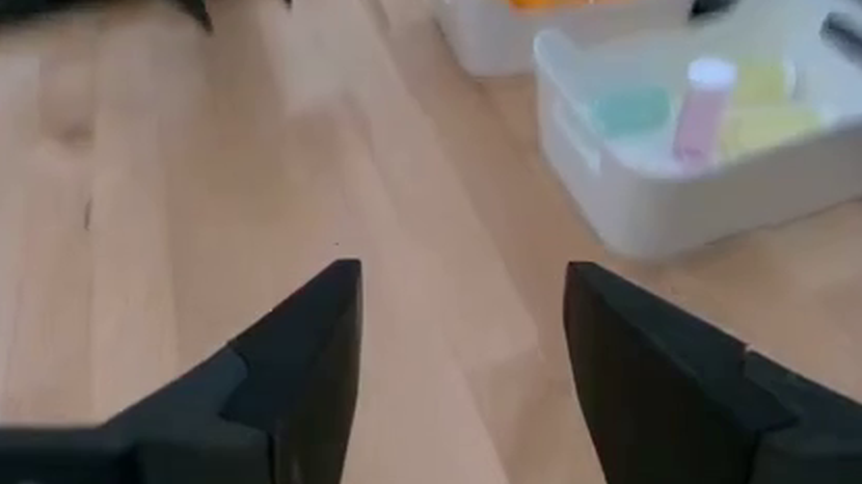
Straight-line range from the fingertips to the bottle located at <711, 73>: 34cm.
